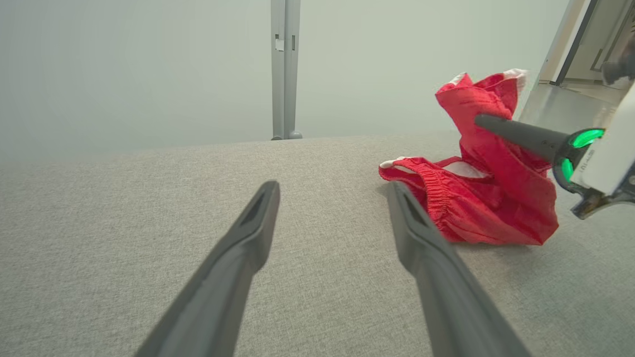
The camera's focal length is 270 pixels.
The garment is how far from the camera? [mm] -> 260 millimeters
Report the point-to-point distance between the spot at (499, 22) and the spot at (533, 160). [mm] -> 871 millimeters
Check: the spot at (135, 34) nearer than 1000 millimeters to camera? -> yes
